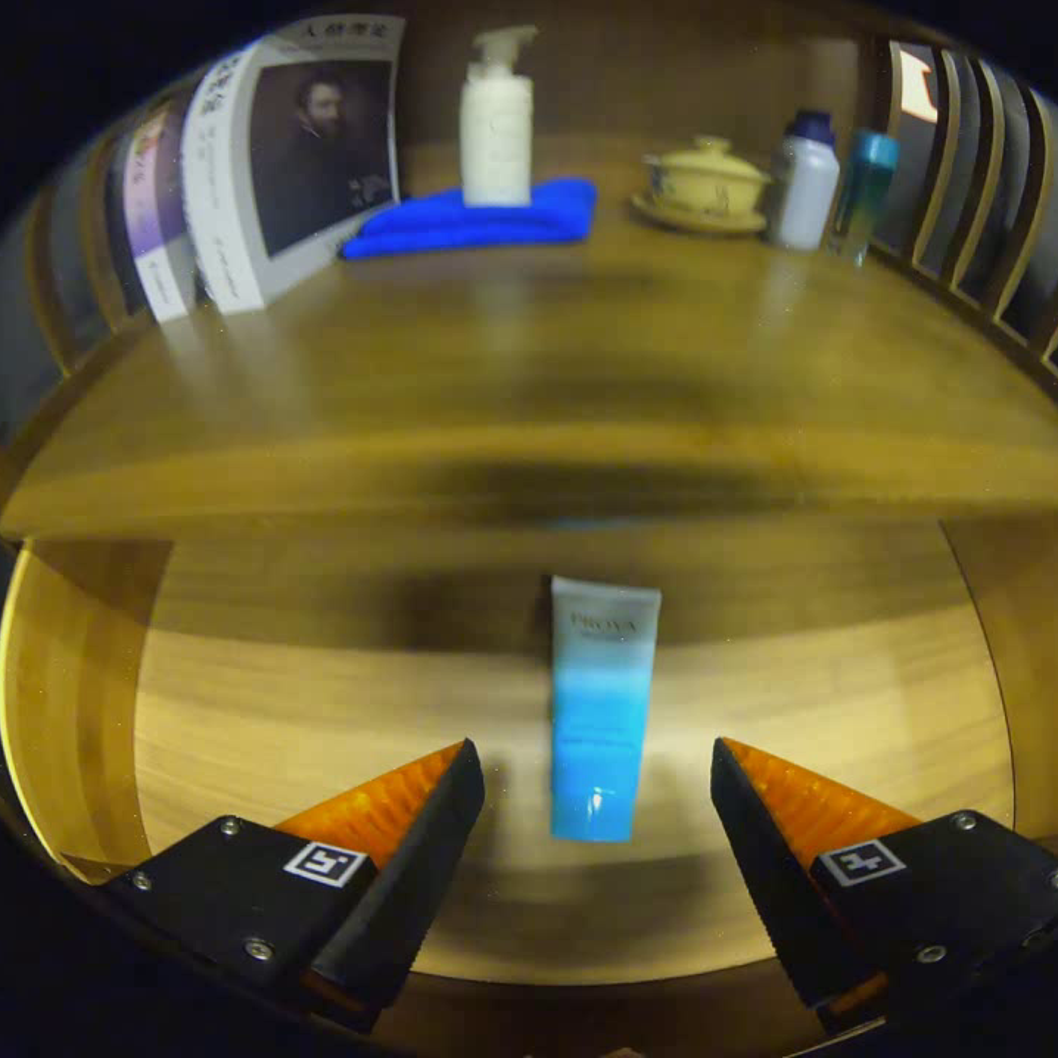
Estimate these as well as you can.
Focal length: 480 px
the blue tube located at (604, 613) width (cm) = 3.6
